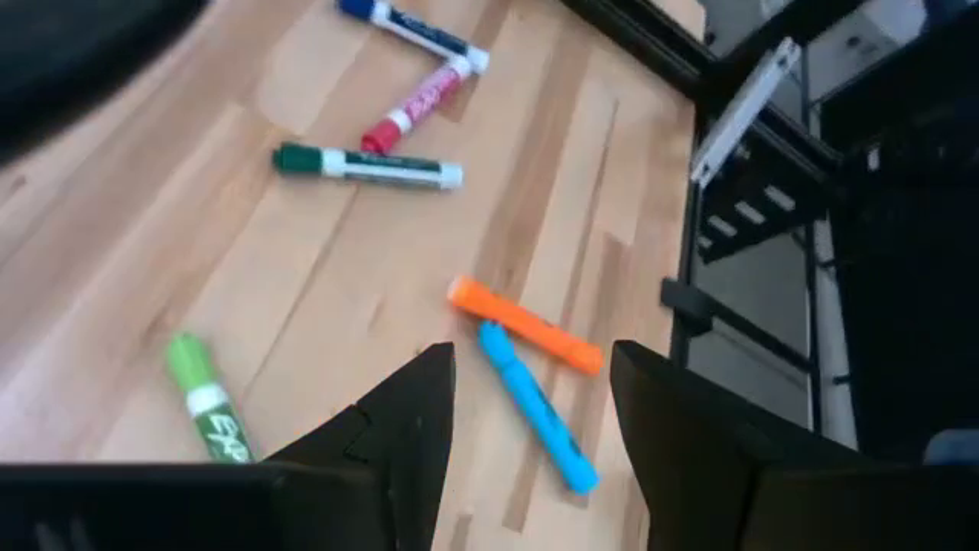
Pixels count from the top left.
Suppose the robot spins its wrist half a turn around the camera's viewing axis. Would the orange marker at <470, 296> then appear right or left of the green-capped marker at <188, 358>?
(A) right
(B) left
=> (B) left
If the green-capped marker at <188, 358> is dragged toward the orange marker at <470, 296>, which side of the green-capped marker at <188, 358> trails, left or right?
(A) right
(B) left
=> (B) left
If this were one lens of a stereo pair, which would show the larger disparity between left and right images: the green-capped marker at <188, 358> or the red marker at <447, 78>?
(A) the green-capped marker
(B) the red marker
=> (A) the green-capped marker
